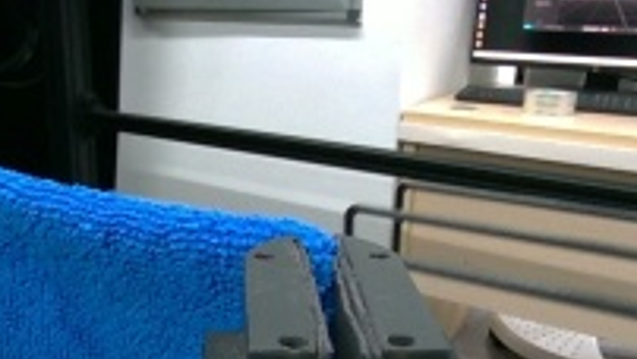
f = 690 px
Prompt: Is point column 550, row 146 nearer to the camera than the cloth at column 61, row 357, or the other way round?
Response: The cloth at column 61, row 357.

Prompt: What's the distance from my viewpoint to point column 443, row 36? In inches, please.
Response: About 65.5 in.

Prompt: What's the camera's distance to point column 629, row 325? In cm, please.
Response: About 139.5 cm.

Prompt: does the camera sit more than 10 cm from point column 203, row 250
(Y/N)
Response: Y.

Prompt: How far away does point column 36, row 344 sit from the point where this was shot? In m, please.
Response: About 0.160 m.

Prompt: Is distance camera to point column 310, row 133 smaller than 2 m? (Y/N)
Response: Y.

